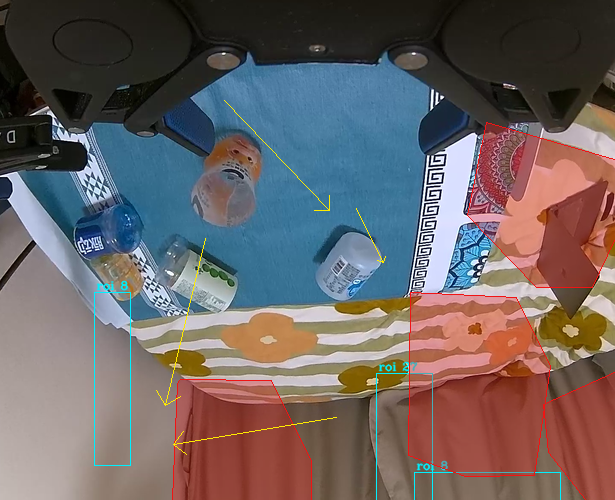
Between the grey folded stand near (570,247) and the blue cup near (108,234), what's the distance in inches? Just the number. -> 37.2
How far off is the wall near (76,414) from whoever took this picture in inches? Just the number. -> 26.3
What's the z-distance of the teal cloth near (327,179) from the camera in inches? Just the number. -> 14.4
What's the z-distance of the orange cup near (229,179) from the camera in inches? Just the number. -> 10.3
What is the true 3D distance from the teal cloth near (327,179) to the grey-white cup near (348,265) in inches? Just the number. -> 4.2
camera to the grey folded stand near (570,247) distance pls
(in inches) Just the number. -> 23.7
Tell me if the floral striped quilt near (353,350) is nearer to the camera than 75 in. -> Yes
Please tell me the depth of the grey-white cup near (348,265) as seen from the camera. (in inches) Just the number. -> 15.0
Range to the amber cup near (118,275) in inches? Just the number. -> 15.8
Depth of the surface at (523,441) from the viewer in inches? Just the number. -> 42.1
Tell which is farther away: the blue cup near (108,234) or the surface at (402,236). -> surface at (402,236)
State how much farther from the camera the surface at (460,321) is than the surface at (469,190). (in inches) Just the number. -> 23.1
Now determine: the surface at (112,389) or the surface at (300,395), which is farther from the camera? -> surface at (300,395)
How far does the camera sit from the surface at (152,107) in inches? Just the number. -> 3.0
